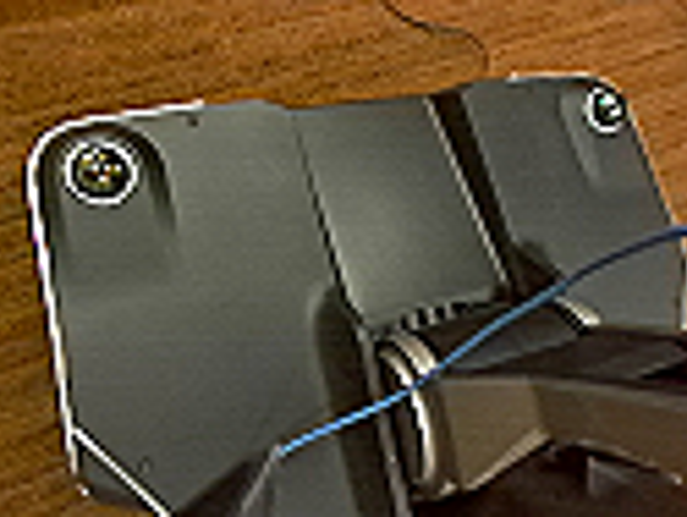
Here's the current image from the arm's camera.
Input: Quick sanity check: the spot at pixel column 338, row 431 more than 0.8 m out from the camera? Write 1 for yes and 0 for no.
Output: 0
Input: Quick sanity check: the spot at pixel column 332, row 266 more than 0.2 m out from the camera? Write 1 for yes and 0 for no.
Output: 1
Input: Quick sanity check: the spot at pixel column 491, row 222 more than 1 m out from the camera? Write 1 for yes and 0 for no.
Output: 0
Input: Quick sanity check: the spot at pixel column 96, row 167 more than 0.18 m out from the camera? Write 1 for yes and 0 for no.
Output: 1
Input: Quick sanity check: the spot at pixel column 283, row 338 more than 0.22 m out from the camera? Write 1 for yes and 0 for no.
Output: 1
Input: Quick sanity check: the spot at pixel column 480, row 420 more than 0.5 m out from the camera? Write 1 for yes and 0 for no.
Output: 0
